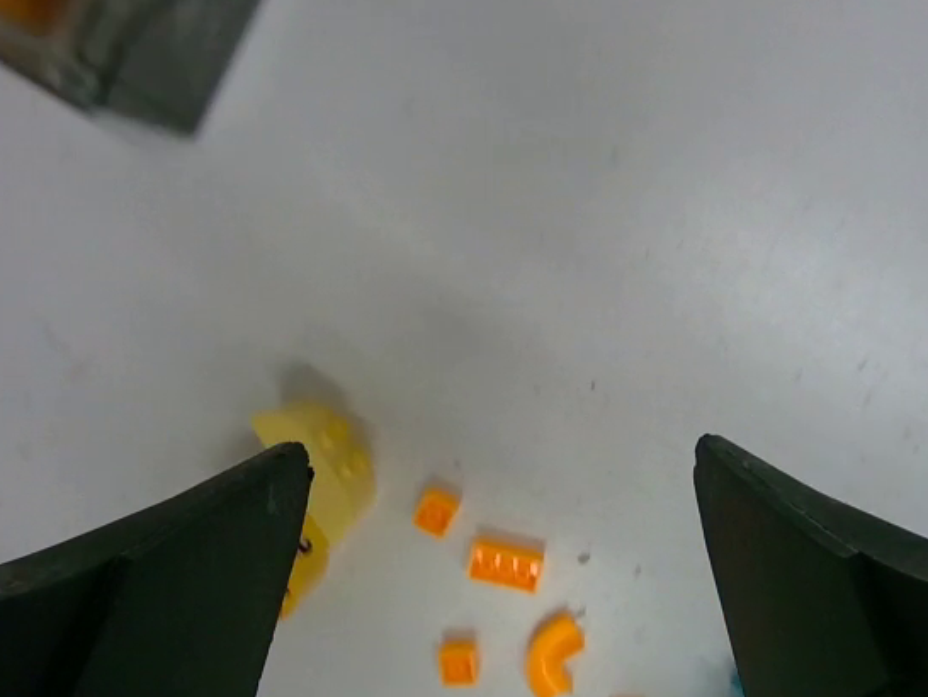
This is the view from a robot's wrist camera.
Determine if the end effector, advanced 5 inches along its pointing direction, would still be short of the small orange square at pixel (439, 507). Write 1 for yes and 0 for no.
0
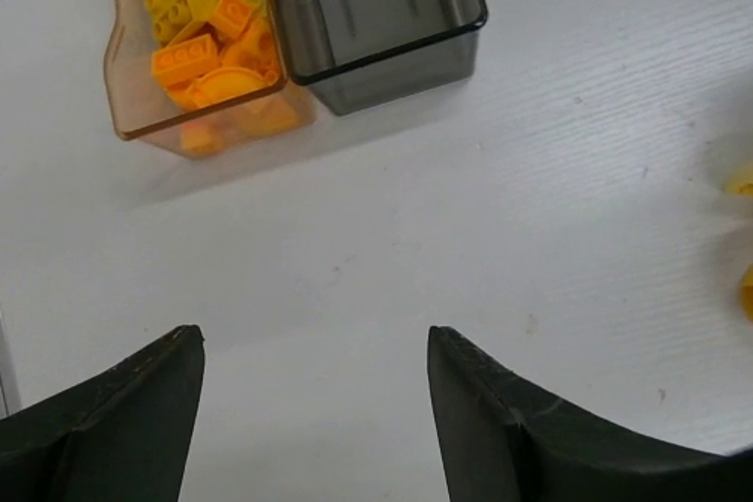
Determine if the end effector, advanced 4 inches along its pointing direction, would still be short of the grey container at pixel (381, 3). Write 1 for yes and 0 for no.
1
